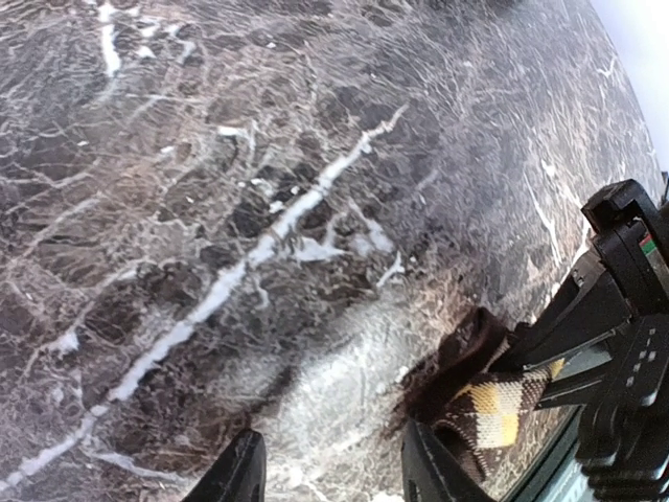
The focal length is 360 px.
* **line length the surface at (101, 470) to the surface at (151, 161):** 4.4 in
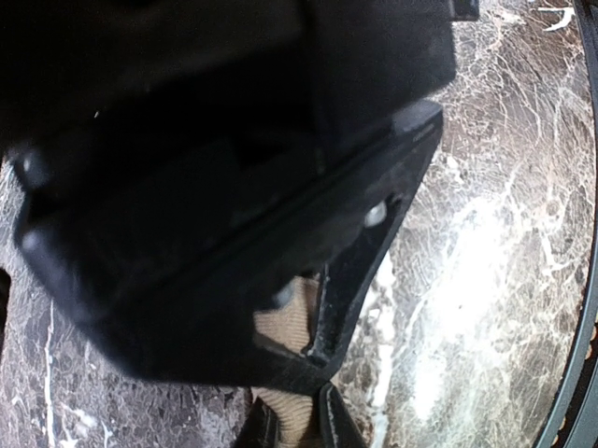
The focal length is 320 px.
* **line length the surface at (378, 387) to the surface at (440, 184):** 3.2 in
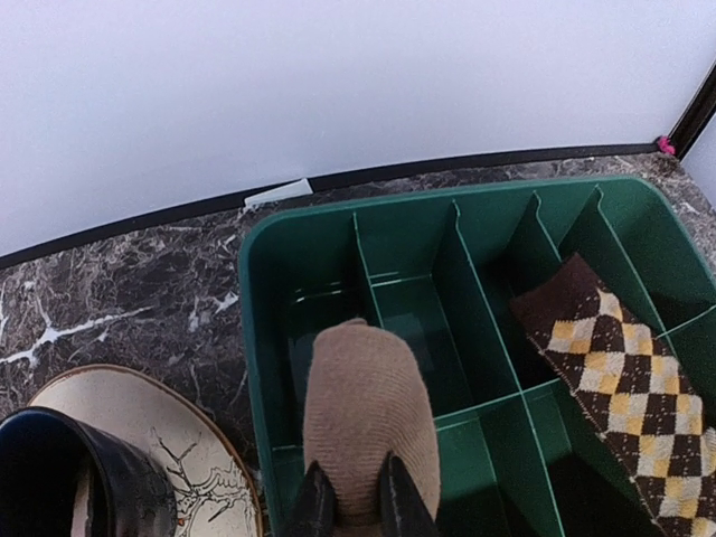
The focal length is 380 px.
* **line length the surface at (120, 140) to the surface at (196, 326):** 6.2 in
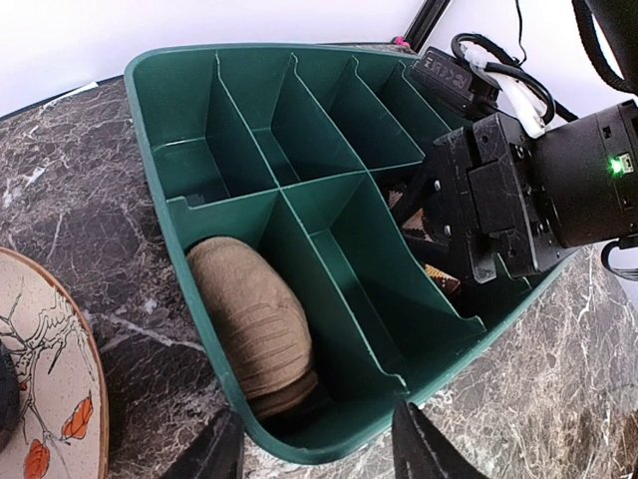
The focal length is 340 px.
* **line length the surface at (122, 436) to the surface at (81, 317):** 2.6 in
